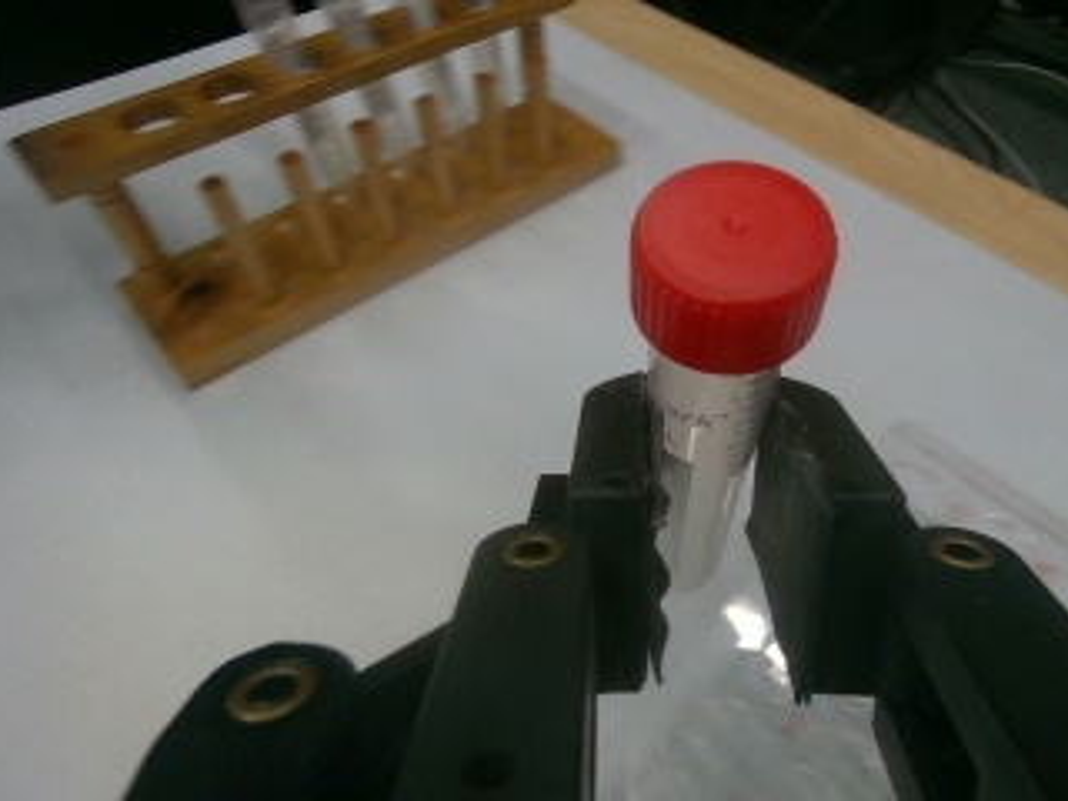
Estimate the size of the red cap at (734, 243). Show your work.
Physical size ≈ 1.8 cm
Edge pixels: (734, 161), (734, 372)
Size in pixels = 372 - 161 = 211 px
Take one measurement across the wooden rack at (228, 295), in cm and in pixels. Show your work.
Physical size ≈ 9.2 cm
Edge pixels: (294, 74), (371, 294)
Size in pixels = sqrt((371 - 294)^2 + (294 - 74)^2) = 233 px
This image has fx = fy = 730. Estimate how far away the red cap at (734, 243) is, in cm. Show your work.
Distance = focal length * physical size / size in pixels = 730 * 1.8 / 211 = 6.2 cm
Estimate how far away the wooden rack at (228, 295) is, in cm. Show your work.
Distance = focal length * physical size / size in pixels = 730 * 9.2 / 233 = 28.8 cm
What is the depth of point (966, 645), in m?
0.058
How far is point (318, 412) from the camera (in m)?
0.291
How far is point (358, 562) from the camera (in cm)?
25.1
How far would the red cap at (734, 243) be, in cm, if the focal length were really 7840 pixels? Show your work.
Distance = focal length * physical size / size in pixels = 7840 * 1.8 / 211 = 66.9 cm
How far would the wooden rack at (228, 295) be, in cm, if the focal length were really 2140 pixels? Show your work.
Distance = focal length * physical size / size in pixels = 2140 * 9.2 / 233 = 84.5 cm
